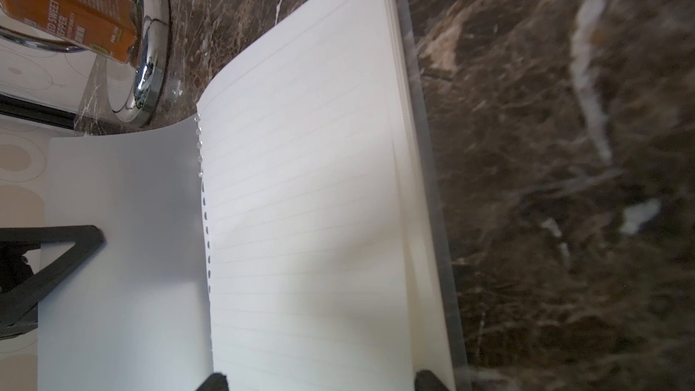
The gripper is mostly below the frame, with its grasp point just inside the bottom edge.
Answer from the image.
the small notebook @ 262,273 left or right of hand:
left
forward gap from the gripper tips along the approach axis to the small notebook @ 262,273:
6 cm
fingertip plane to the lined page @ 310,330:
4 cm
